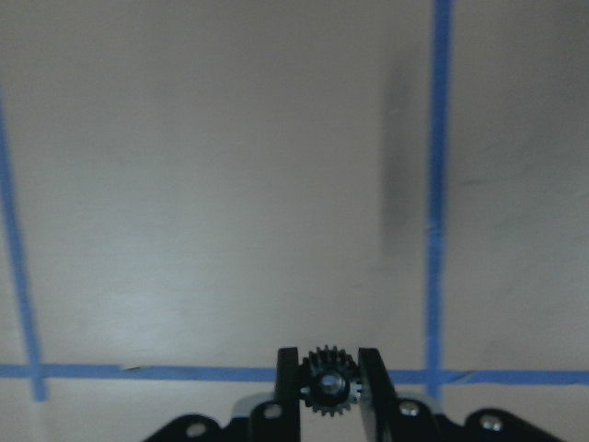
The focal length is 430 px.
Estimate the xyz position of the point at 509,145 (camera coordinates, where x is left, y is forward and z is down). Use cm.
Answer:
(-11.5, 23.0, -4.1)

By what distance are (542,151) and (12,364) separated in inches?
13.29

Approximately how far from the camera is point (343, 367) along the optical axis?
145mm

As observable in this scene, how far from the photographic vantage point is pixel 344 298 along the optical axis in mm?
252

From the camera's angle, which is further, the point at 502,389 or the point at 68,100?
the point at 502,389

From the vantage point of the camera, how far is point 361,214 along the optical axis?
9.45 inches

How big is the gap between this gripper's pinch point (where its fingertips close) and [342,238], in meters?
0.098

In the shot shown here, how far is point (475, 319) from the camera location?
253 millimetres

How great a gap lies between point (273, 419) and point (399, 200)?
0.512 ft

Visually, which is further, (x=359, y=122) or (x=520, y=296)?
(x=520, y=296)

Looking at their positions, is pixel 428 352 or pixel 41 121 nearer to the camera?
pixel 41 121

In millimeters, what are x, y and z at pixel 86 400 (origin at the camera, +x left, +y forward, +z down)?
(133, 271, 113)

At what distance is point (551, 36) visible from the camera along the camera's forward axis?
0.712ft

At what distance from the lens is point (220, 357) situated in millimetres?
262

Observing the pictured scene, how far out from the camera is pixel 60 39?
0.223 m

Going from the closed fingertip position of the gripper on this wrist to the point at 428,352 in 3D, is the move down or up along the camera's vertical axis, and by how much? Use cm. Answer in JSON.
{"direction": "down", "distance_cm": 2.1}

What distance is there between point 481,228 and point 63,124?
0.783 ft

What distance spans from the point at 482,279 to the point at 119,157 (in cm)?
21.7

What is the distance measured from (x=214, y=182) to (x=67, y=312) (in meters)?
0.122

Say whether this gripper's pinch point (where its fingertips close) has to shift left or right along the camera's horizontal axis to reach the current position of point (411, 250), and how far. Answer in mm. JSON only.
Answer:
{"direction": "right", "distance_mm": 54}

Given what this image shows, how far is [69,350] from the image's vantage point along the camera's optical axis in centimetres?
26.3

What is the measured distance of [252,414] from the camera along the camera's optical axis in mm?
113

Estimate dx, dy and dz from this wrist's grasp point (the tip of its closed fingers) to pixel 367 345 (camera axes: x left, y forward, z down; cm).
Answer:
(-3.1, 9.8, 1.7)

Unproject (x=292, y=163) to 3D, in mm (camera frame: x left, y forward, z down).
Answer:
(2, 235, -32)

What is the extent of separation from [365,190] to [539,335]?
0.138 m
